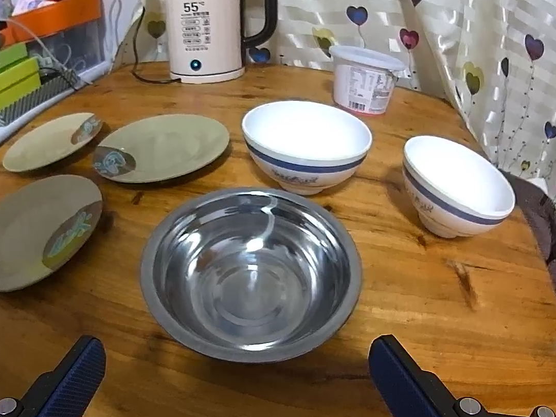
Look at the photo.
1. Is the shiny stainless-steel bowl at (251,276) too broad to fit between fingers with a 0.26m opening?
no
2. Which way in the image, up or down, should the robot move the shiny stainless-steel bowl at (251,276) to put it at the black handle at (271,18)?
up
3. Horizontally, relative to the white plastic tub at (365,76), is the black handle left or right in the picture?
left
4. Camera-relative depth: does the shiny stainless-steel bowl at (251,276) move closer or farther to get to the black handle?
farther
